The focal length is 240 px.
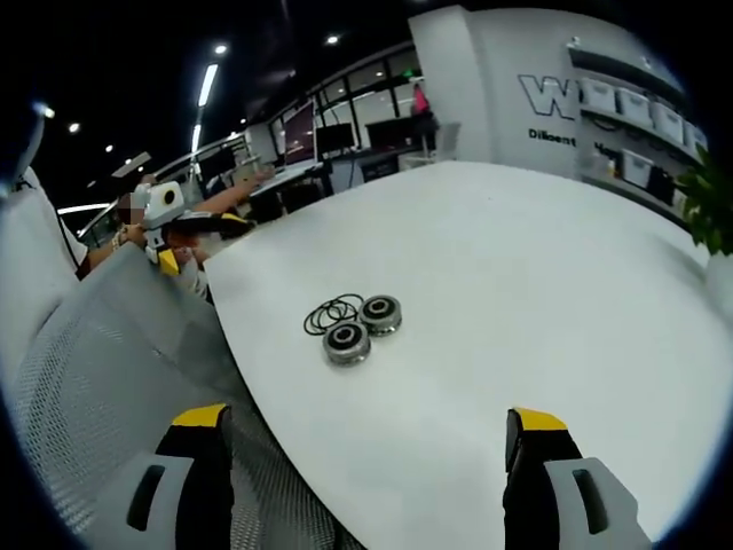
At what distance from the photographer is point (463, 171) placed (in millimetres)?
811

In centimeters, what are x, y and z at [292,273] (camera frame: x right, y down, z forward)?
(-12.2, -3.0, 36.9)

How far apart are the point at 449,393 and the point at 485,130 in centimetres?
245.6

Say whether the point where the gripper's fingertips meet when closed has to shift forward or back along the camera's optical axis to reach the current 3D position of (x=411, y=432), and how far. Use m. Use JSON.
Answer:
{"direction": "forward", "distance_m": 0.026}

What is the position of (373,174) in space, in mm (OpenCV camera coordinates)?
(34, -1116, 2125)

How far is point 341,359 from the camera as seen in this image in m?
0.20

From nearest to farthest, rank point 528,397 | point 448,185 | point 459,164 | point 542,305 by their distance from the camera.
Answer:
point 528,397 → point 542,305 → point 448,185 → point 459,164

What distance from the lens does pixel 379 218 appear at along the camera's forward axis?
0.49 metres

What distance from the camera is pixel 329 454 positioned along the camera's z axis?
0.478ft

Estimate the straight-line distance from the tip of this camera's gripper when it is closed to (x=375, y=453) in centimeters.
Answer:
5.3

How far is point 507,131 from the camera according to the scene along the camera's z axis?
1696 mm

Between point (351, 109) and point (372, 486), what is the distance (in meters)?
4.53

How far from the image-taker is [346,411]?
0.17 m

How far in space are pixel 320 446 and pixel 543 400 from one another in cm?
17.5

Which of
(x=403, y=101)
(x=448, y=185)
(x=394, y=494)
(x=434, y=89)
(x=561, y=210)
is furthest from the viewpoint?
(x=403, y=101)

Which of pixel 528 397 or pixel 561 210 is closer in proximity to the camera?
pixel 528 397

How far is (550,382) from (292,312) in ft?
0.93

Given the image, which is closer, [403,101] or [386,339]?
[386,339]

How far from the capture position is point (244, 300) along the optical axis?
334 mm

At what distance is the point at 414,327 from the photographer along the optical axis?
235 millimetres

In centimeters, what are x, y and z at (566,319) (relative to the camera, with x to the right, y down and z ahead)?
(20.7, 2.8, 19.4)

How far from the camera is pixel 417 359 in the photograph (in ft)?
0.67

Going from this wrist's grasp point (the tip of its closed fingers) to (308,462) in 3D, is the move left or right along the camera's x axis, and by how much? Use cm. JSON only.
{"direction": "left", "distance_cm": 4.9}

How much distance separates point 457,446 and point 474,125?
98.73 inches

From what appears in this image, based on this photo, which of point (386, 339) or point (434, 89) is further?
point (434, 89)

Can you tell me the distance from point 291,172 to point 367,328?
2.518ft

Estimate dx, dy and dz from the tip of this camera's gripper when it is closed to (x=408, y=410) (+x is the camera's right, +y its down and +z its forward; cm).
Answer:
(2.4, 2.7, 4.0)
